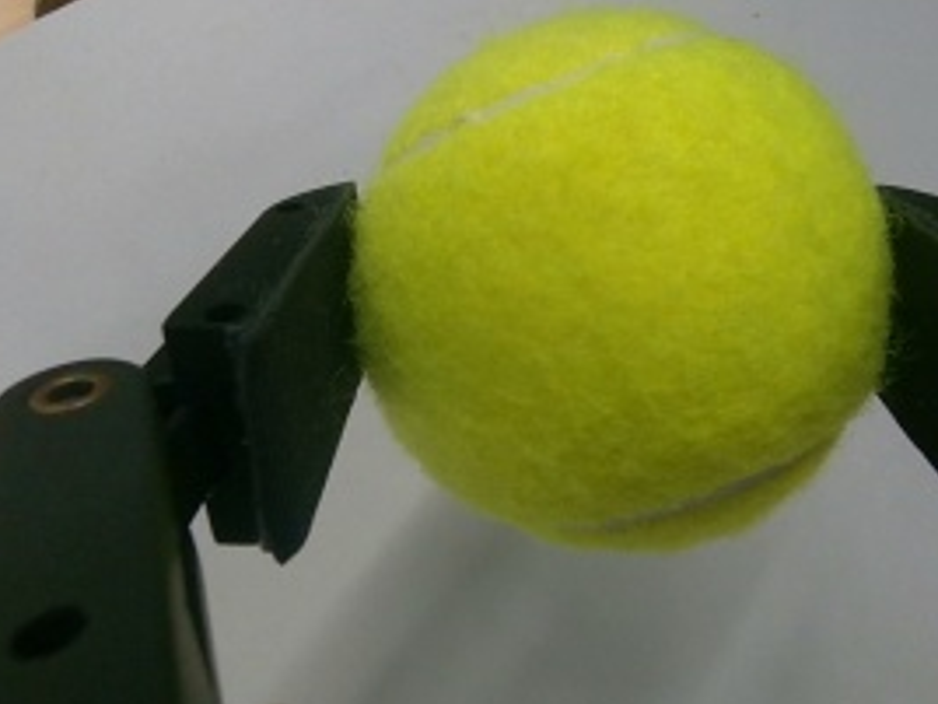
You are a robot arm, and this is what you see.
How wide do my fingers need to spread to hold the fuzzy yellow-green tennis ball at (621, 260)? I need it in m.

0.067

